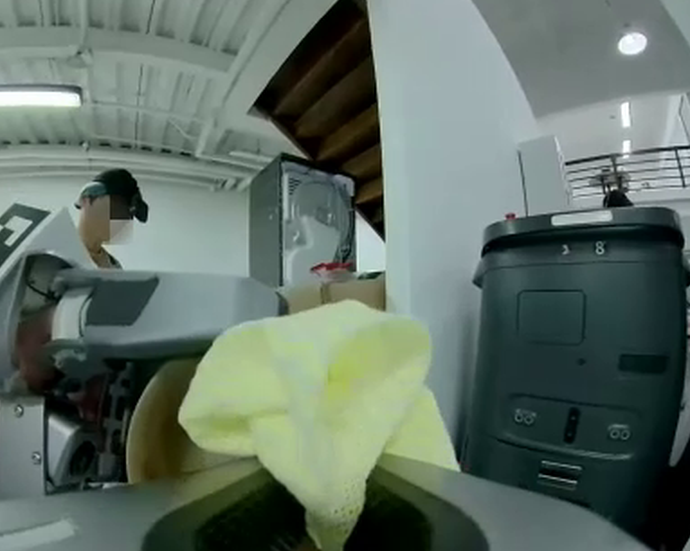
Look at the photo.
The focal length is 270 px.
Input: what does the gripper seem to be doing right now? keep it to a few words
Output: holding a yellow cloth
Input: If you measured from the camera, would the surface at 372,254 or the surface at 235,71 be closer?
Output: the surface at 235,71
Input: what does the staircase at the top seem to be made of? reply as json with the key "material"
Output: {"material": "wood"}
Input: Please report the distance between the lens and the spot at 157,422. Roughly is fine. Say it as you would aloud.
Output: nine centimetres
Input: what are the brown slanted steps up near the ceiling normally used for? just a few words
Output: walking between floors
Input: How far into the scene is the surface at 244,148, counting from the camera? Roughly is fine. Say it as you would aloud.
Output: two hundred sixty-two centimetres
